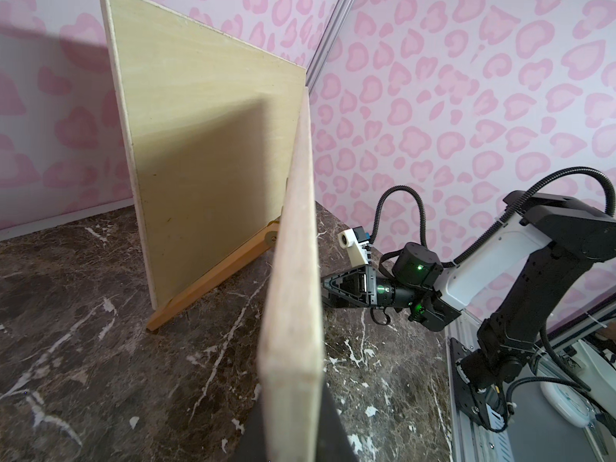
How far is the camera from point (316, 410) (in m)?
0.063

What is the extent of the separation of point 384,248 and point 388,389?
1.738 feet

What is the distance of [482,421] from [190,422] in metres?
0.546

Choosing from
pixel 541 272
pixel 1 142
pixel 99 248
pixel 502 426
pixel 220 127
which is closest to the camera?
pixel 220 127

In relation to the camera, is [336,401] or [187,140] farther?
[336,401]

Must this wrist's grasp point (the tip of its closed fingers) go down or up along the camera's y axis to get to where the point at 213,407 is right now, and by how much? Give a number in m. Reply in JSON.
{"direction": "down", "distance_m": 0.154}

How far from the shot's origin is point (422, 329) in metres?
0.672

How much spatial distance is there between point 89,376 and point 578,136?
3.488ft

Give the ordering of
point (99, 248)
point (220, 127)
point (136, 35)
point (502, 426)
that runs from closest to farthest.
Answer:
point (136, 35) → point (220, 127) → point (99, 248) → point (502, 426)

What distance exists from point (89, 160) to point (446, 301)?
65.3 centimetres

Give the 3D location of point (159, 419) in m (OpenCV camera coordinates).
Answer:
(-0.166, 0.197, 0.280)

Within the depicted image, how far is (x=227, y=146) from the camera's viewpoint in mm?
290

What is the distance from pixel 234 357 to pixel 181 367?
0.073 m

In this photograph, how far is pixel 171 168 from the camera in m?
0.223

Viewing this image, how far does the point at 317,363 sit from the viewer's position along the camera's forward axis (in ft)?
0.200

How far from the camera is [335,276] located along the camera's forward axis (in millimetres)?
462

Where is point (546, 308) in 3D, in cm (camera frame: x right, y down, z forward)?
(39.8, 12.1, 45.7)

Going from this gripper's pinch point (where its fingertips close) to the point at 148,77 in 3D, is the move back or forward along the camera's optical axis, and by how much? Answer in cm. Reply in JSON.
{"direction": "forward", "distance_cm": 8.6}

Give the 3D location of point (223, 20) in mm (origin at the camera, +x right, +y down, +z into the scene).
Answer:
(-158, -366, 469)

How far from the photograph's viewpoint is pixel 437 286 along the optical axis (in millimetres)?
495

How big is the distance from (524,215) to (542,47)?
53.0cm

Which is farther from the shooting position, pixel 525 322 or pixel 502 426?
pixel 502 426

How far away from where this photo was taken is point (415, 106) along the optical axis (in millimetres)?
793

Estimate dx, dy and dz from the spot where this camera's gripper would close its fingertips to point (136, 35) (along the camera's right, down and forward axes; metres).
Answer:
(-0.110, -0.173, 0.071)

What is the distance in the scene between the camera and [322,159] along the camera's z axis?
94.5 centimetres

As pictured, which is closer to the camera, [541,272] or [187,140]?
[187,140]

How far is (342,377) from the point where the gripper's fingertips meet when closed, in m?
0.399
